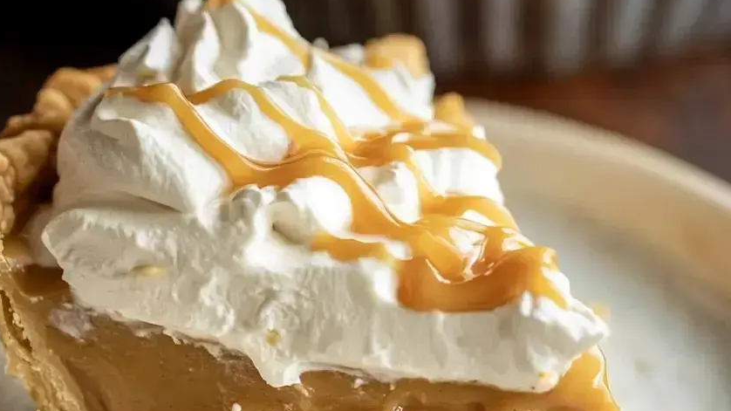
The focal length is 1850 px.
The longest measurement of the swirl of whipped cream at (264, 236) is around 10 cm.
The physical length of the glossy caramel sauce at (348, 155) comes to roughly 9 cm.
Measured from the camera, the glossy caramel sauce at (348, 155) is 35 cm away.
Measured in 3D, the distance from the glossy caramel sauce at (348, 155) to the swirl of whipped cream at (264, 236) is 3 cm.
